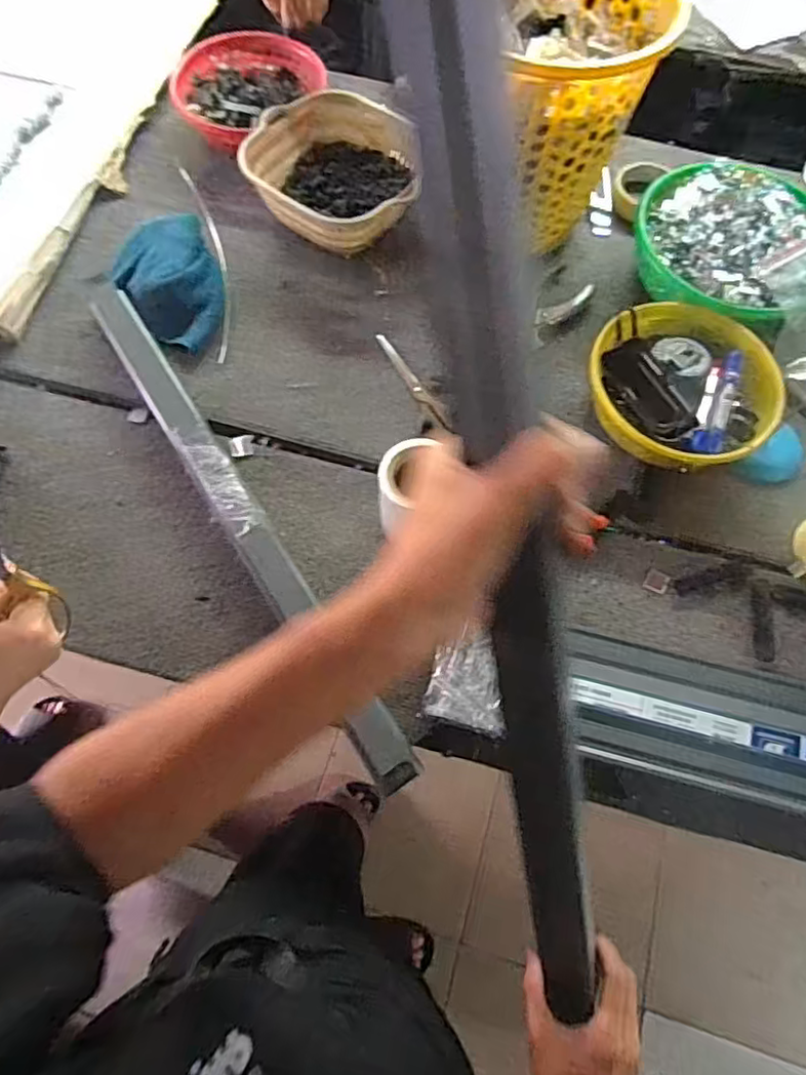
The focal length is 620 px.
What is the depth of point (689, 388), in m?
0.625
